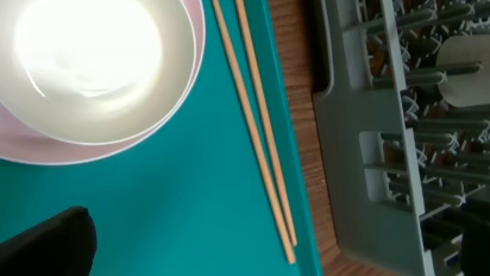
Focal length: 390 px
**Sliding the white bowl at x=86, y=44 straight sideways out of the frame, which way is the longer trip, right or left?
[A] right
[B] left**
[A] right

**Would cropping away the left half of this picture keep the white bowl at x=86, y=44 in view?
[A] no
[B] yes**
[A] no

